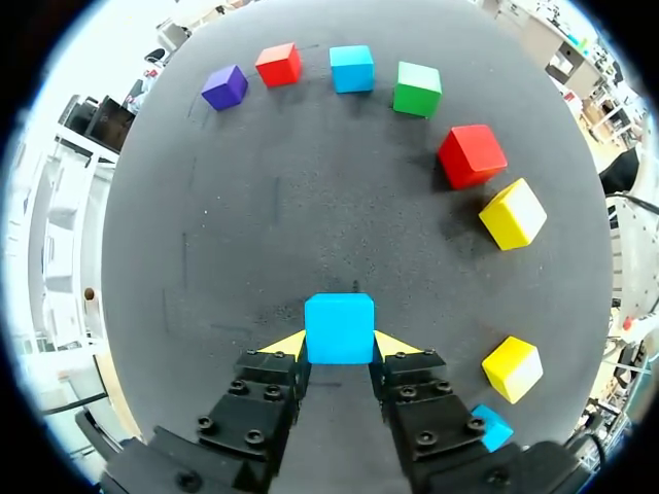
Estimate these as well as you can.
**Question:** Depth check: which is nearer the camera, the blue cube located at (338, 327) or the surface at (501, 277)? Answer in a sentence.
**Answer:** In the comparison between the blue cube located at (338, 327) and the surface at (501, 277), the closer to the camera is the blue cube located at (338, 327).

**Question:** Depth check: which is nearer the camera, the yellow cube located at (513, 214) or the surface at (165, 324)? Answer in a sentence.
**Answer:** In the comparison between the yellow cube located at (513, 214) and the surface at (165, 324), the closer to the camera is the yellow cube located at (513, 214).

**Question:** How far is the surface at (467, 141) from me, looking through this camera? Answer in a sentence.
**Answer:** From the viewpoint of this photo, the surface at (467, 141) is 9.7 centimetres away.

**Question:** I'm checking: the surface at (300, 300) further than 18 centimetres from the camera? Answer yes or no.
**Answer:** no

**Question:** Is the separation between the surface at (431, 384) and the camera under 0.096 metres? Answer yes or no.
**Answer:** yes

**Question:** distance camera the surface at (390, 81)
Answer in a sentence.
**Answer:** The surface at (390, 81) lies at roughly 13.7 centimetres from the camera.

